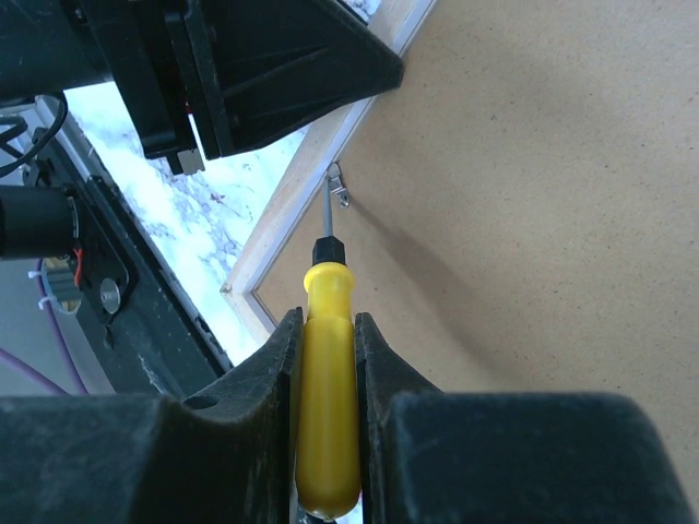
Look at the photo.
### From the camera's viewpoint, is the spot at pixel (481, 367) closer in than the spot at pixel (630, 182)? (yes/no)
No.

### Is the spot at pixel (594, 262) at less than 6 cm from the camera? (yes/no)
No.

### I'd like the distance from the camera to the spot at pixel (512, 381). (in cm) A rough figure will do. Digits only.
17

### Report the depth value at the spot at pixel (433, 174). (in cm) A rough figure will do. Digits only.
18

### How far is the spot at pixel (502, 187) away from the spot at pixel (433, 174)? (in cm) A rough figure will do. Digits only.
3

